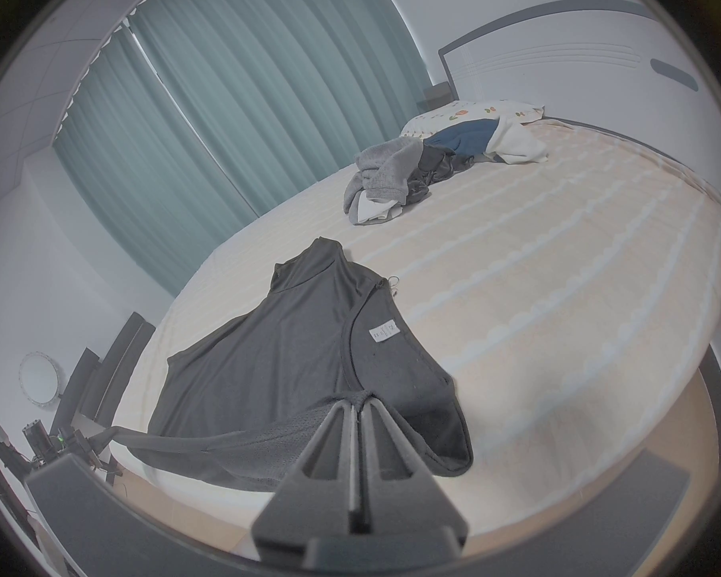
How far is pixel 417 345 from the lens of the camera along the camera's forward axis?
0.692 feet

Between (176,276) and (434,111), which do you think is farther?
(176,276)

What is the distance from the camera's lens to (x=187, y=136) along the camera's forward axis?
1.041 metres

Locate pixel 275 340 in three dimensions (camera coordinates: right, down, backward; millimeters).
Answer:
(-137, 83, -311)

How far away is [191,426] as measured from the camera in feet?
0.779

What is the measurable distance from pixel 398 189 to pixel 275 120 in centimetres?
142.0

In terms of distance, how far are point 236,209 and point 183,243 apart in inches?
28.94

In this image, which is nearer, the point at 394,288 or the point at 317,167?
the point at 394,288

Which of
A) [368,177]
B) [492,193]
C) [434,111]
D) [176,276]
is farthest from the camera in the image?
[176,276]

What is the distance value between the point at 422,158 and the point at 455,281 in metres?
0.364

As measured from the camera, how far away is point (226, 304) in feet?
1.667

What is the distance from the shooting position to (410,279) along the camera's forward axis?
282 millimetres

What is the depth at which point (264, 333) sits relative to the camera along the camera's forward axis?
334 millimetres

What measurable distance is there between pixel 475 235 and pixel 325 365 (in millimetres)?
280

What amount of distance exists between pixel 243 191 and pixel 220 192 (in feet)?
0.688

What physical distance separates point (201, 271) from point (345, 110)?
1452 millimetres

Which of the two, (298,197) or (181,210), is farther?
(181,210)

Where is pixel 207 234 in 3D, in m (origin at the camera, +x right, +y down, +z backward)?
(-1.407, -0.509, -1.598)

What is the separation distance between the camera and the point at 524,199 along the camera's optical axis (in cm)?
28.5

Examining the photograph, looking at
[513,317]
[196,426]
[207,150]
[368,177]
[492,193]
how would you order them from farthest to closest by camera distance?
[207,150]
[368,177]
[492,193]
[196,426]
[513,317]

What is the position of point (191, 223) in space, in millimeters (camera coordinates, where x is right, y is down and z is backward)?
(-1537, -607, -1498)

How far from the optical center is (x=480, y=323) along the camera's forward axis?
0.639 feet

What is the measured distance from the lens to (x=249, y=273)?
58.1cm
